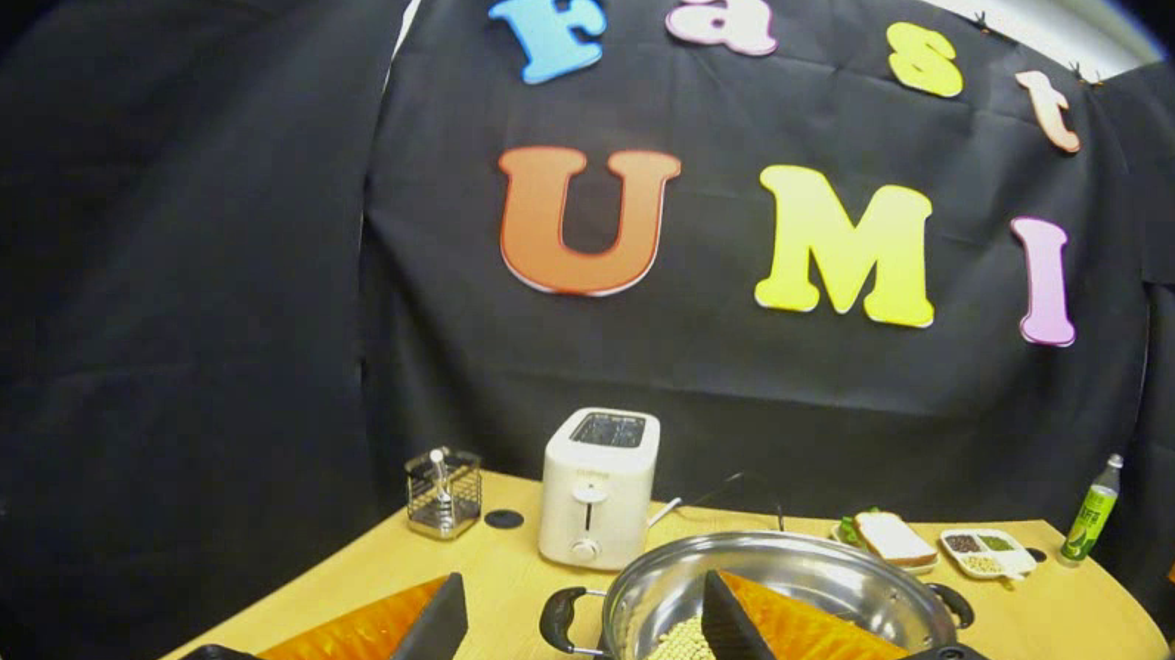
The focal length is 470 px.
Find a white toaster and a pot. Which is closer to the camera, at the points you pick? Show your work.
White toaster: pixel (598, 454), depth ≈ 49.0 cm
Pot: pixel (802, 564), depth ≈ 38.0 cm
Compare the depths: 38.0 < 49.0
Closer: pot
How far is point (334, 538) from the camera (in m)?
0.73
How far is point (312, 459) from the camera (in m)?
0.69
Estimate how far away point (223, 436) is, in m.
0.54
